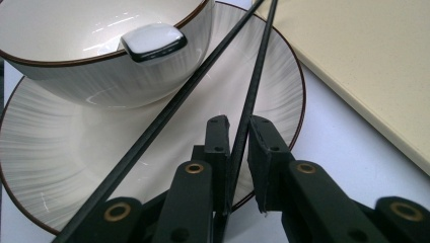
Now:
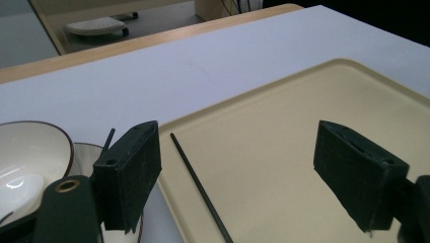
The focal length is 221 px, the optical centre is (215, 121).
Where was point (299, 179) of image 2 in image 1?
out of view
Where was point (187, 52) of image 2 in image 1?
out of view
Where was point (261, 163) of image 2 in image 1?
[408, 22]
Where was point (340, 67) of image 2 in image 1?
out of view
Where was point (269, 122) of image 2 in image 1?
out of view
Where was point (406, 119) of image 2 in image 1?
out of view
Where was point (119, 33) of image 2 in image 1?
out of view
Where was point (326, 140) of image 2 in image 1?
on the gripper
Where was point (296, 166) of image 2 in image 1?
out of view
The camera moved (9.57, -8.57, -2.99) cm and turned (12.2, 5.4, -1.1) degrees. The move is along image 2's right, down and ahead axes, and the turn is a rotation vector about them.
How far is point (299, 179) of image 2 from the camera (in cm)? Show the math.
Match in image 1: out of view, so can't triangulate
Depth: about 23.1 cm
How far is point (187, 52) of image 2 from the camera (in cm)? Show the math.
Match in image 1: out of view, so can't triangulate
Depth: about 41.7 cm
